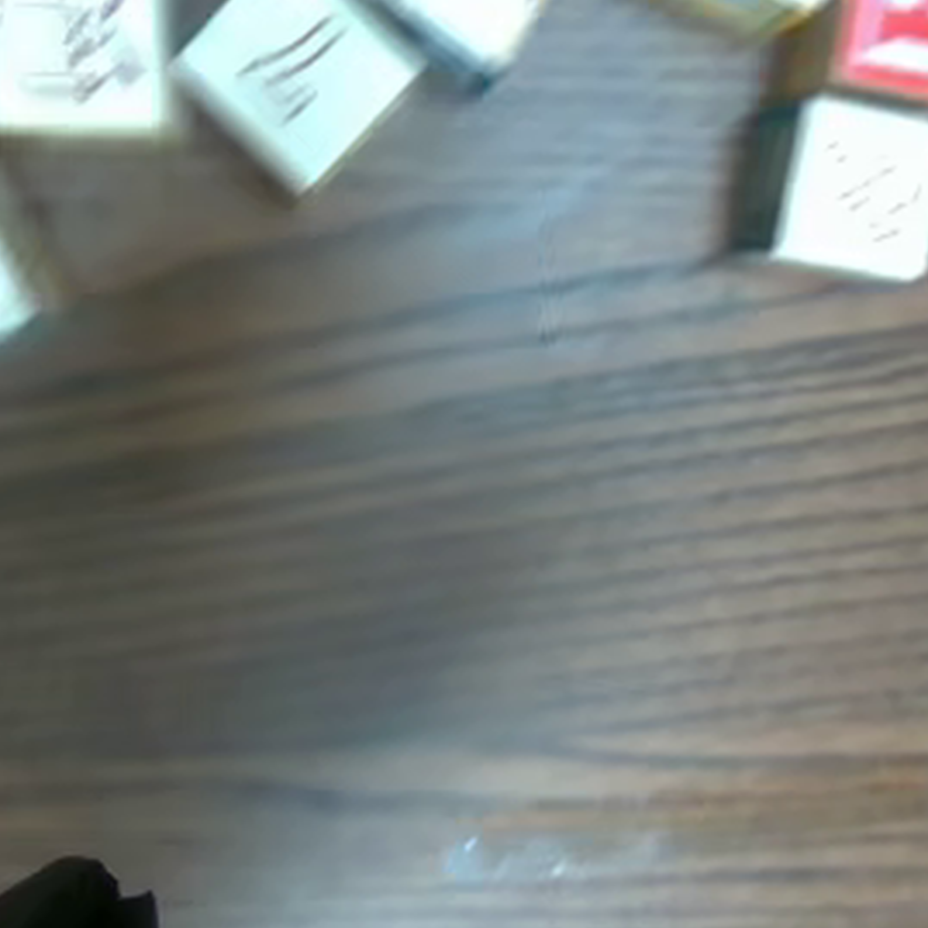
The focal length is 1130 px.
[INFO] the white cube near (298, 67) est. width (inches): 1.2
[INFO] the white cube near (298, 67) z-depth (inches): 7.5
